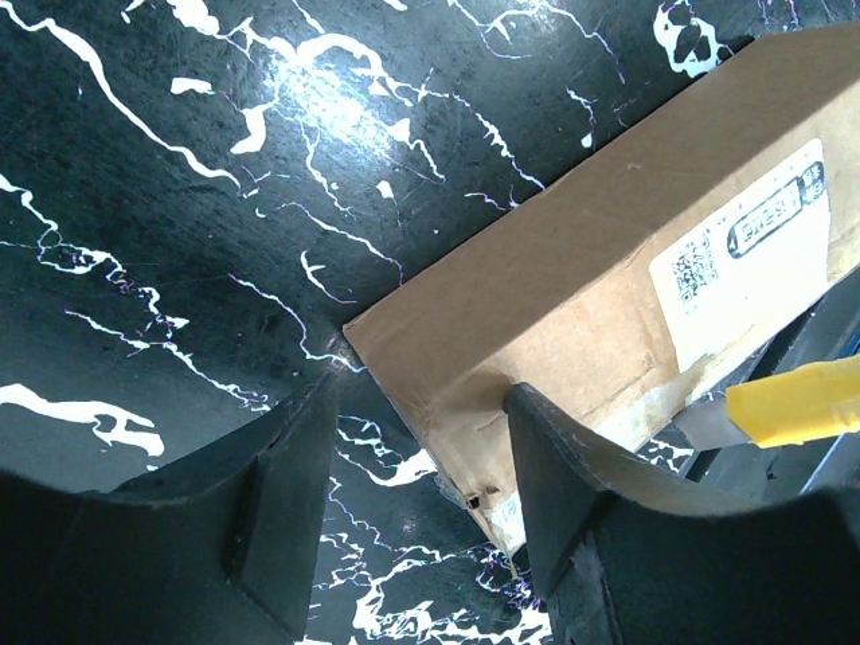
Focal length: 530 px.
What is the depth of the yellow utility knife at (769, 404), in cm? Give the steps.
Physical size ≈ 2.1 cm
Edges: (764, 378), (778, 445)
Size in the image = √((778 − 764)² + (445 − 378)²) = 68 px
Depth = focal length × physical size ÷ size in the image = 530 × 2.1 ÷ 68 = 16.4 cm
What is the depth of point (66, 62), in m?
0.140
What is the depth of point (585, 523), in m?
0.080
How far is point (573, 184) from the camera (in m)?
0.202
